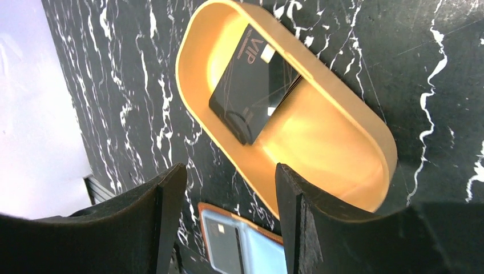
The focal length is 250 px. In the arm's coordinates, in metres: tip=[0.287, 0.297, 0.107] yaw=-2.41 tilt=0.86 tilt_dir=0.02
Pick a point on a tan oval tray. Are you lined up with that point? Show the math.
Tan oval tray: at (325, 135)
Going straight down, the gripper lands at: (297, 133)
Gap right in the picture ≈ 0.023 m
Gap up in the picture ≈ 0.003 m
Picture right, in the arm's axes = (cos(yaw), sin(yaw)) = (cos(-2.41), sin(-2.41)) = (-0.744, -0.668)
Picture up, in the arm's axes = (-sin(yaw), cos(yaw)) = (0.668, -0.744)
Move = gap right × picture right + gap up × picture up = 0.023 × (-0.744, -0.668) + 0.003 × (0.668, -0.744) = (-0.015, -0.018) m
Goal = tip + move = (0.287, 0.297) + (-0.015, -0.018) = (0.272, 0.279) m
Length of the move = √((-0.015)² + (-0.018)²) = 0.023 m
Lined up (within 0.02 m)? 0.023 ≥ 0.02, so no
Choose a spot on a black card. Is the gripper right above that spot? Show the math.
Black card: at (259, 79)
Going straight down, the gripper lands at: (297, 133)
Gap right in the picture ≈ -0.024 m
Gap up in the picture ≈ 0.045 m
Picture right, in the arm's axes = (cos(yaw), sin(yaw)) = (cos(-2.41), sin(-2.41)) = (-0.744, -0.668)
Picture up, in the arm's axes = (-sin(yaw), cos(yaw)) = (0.668, -0.744)
Move = gap right × picture right + gap up × picture up = -0.024 × (-0.744, -0.668) + 0.045 × (0.668, -0.744) = (0.048, -0.017) m
Goal = tip + move = (0.287, 0.297) + (0.048, -0.017) = (0.335, 0.280) m
Length of the move = √(0.048² + (-0.017)²) = 0.051 m
Lined up (within 0.02 m)? 0.051 ≥ 0.02, so no
